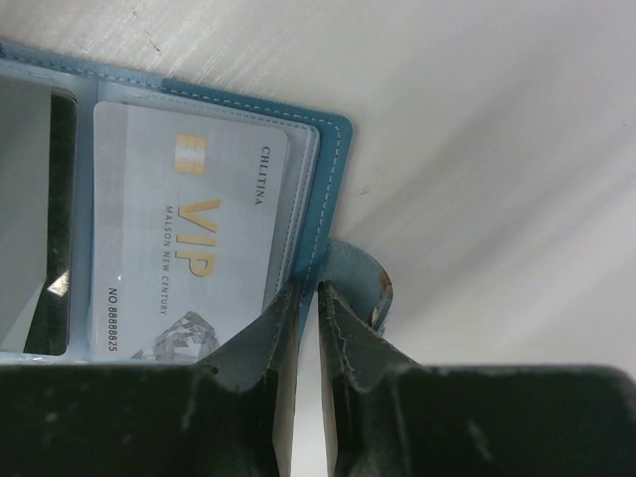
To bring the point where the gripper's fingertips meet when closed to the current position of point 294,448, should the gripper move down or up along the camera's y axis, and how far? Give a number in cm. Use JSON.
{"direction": "down", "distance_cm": 7.4}

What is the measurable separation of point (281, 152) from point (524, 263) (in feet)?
0.337

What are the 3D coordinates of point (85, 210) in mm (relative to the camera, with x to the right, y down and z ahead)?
(-68, -8, 124)

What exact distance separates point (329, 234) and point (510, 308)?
0.267 ft

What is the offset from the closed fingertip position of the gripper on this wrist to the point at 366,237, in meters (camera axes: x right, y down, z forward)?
(0.021, -0.018, 0.003)

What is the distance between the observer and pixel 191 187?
126 millimetres

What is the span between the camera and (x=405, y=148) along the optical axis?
142 millimetres

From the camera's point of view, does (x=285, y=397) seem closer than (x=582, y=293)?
Yes

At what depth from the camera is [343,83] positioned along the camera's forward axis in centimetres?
13.2

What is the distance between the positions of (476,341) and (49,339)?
15.7cm

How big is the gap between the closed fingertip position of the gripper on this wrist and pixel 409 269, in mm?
39

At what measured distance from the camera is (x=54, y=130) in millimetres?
116

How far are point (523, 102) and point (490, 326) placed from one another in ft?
0.283

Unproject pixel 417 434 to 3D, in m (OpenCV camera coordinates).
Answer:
(0.007, 0.014, 0.032)

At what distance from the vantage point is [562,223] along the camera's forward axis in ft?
0.523

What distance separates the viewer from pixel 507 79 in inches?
5.40

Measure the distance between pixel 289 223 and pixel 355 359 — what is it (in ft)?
0.212

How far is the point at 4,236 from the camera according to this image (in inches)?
4.89

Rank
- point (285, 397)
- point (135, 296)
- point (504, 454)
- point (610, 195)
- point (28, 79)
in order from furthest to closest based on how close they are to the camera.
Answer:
point (610, 195) > point (135, 296) > point (28, 79) > point (285, 397) > point (504, 454)

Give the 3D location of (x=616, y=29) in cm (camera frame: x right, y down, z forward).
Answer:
(9.4, -6.6, 13.5)

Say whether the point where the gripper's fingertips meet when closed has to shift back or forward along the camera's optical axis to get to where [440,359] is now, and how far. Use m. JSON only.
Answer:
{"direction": "forward", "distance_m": 0.028}

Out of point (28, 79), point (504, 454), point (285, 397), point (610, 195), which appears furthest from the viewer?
point (610, 195)

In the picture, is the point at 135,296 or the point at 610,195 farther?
the point at 610,195

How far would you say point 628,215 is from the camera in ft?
0.529

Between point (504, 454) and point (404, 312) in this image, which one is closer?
point (504, 454)

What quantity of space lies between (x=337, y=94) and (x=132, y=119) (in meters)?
0.060

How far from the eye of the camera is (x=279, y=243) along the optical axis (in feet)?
0.452
